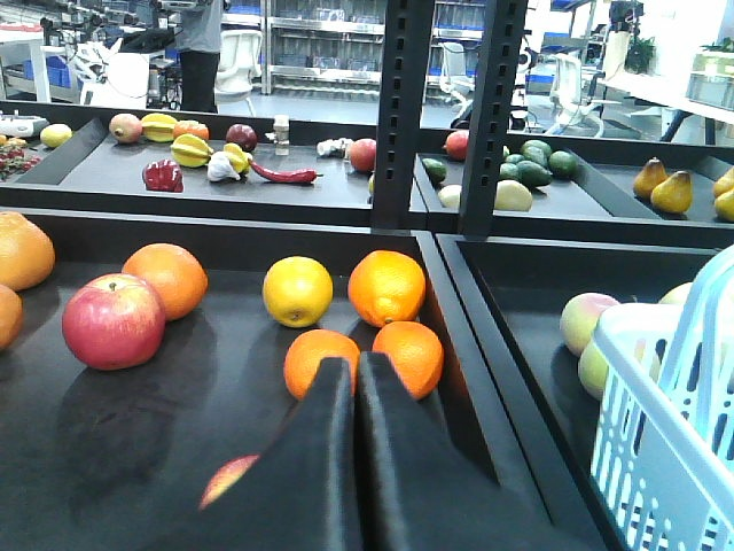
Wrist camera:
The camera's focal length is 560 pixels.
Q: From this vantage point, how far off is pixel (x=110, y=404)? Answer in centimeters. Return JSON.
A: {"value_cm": 52.5}
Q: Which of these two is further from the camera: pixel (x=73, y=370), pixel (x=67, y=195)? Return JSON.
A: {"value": "pixel (x=67, y=195)"}
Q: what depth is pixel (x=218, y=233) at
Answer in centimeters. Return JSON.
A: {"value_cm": 79.0}
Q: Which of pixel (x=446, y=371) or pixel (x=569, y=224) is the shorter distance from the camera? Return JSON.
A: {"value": "pixel (x=446, y=371)"}
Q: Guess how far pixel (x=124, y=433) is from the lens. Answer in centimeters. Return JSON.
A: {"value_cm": 49.2}
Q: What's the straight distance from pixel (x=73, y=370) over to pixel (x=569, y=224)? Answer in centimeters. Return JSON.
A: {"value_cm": 71.9}
